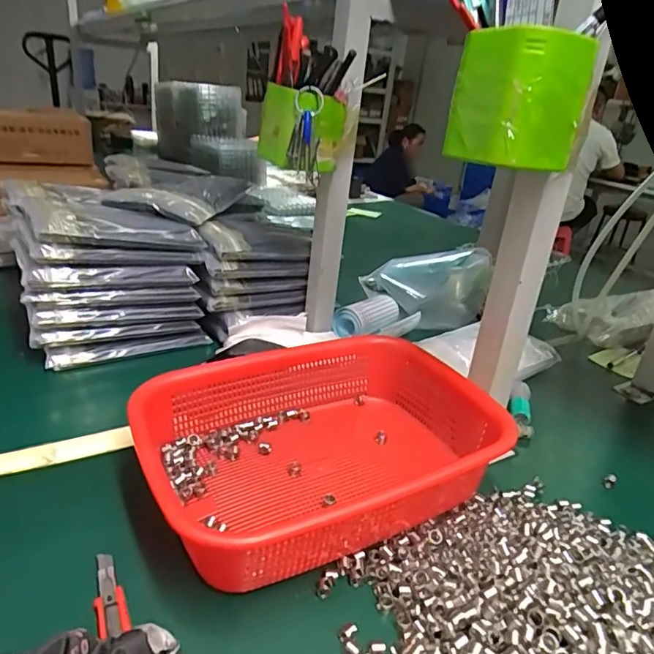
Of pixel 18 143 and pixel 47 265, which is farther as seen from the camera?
pixel 18 143

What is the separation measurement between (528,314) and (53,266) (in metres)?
0.492

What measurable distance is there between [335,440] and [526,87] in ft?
1.085

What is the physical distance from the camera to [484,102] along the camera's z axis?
34.8 cm

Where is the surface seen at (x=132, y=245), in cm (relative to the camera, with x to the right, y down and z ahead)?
(-22.9, -9.6, 61.9)

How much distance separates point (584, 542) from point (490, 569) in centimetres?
9.4

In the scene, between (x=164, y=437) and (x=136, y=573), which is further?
(x=164, y=437)

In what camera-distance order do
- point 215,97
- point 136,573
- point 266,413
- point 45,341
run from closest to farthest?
point 136,573 → point 266,413 → point 45,341 → point 215,97

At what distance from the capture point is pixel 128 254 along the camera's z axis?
61.9 cm

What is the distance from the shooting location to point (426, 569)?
367mm

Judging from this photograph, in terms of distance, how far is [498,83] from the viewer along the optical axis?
33.5 cm

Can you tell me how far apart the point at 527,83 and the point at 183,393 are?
1.171 feet

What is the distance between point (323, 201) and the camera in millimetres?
655

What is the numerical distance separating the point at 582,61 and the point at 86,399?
0.603 meters

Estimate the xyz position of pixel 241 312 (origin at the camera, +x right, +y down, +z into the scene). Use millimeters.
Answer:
(-114, -19, 699)

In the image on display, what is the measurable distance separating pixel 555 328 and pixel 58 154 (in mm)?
1199

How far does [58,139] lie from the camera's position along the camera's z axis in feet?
4.207

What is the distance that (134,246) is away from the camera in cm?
62.1

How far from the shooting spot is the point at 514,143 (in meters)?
0.336

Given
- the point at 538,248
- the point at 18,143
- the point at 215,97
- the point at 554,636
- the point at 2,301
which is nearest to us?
the point at 554,636

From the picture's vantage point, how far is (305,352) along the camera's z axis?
0.529m

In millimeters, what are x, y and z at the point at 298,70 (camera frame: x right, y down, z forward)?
(-30, -272, 556)

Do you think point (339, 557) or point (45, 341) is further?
point (45, 341)
